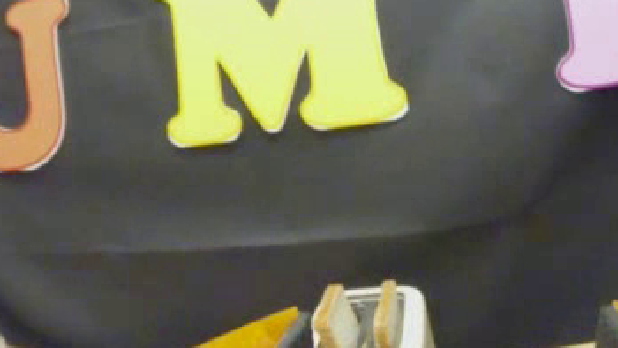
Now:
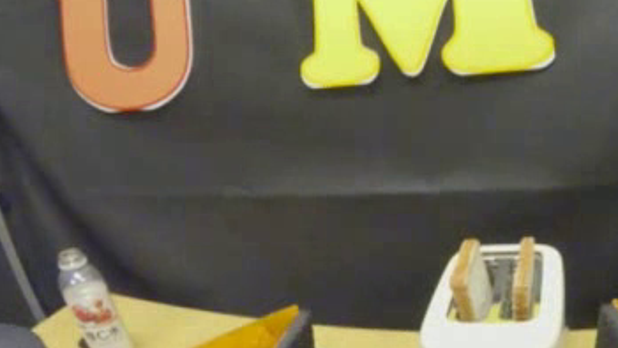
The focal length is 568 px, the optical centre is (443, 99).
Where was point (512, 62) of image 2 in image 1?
[368, 116]
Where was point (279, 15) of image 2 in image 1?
[145, 76]
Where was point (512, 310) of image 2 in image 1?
[376, 347]
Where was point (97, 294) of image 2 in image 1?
out of view
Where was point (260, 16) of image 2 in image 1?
[127, 78]
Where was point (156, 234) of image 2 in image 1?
[43, 289]
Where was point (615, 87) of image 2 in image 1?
[467, 133]
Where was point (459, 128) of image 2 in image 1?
[321, 179]
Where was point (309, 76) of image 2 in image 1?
[176, 136]
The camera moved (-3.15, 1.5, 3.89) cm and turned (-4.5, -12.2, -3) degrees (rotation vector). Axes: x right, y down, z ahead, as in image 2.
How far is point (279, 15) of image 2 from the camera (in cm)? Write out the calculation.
Same point in image 1: (145, 76)
Lens distortion: too large to triangulate
Depth by eye ~ 78.7 cm
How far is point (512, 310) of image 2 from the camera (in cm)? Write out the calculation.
Same point in image 1: (376, 347)
Lens distortion: too large to triangulate
Depth by eye ~ 49.9 cm
